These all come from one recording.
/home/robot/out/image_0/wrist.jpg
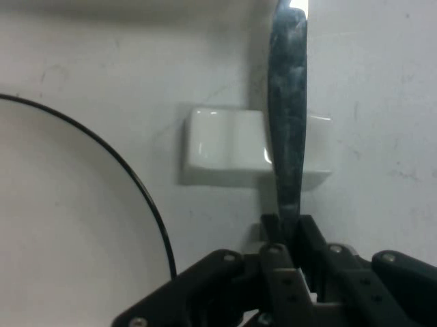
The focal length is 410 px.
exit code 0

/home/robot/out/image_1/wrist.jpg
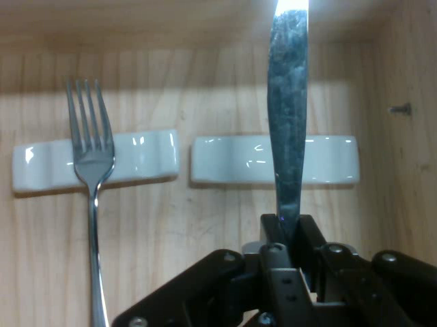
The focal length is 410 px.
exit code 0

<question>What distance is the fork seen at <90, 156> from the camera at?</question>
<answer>Approximately 273 mm</answer>
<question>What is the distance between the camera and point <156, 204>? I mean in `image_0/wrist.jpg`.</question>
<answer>Approximately 215 mm</answer>
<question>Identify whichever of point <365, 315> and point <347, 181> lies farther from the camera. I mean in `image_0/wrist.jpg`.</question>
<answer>Point <347, 181></answer>
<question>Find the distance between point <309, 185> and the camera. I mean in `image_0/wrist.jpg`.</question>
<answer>Approximately 221 mm</answer>
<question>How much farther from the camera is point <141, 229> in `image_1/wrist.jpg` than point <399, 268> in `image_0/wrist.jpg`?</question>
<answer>148 mm</answer>
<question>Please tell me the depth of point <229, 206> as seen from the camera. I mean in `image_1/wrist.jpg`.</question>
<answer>Approximately 278 mm</answer>
